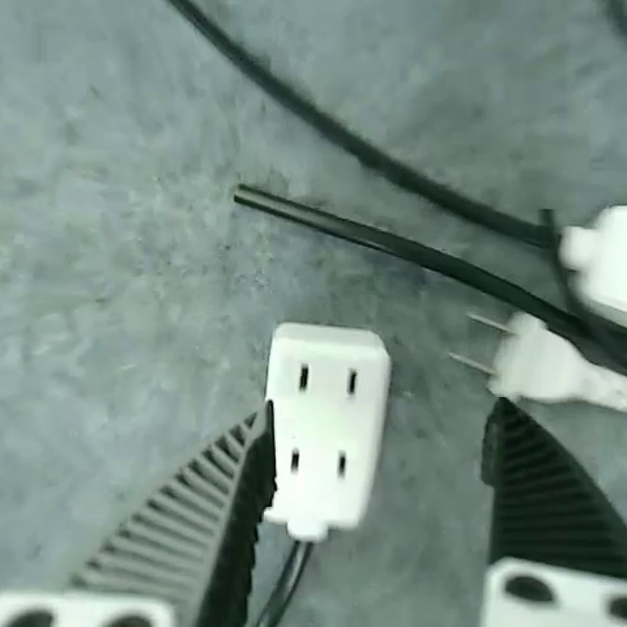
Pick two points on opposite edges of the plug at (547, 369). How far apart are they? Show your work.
Real span: about 2.0 cm
Edges: (528, 399), (566, 341)
Span in pixels = sqrt((566 - 528)^2 + (399 - 341)^2) = 69 px
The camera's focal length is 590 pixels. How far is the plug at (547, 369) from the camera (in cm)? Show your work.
Depth = focal length * real span / span in pixels = 590 * 2.0 / 69 = 17.1 cm
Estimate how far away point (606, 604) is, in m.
0.072
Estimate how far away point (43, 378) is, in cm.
16.4
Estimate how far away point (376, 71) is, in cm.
17.4
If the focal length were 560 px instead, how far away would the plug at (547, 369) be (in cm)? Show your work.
Depth = focal length * real span / span in pixels = 560 * 2.0 / 69 = 16.2 cm
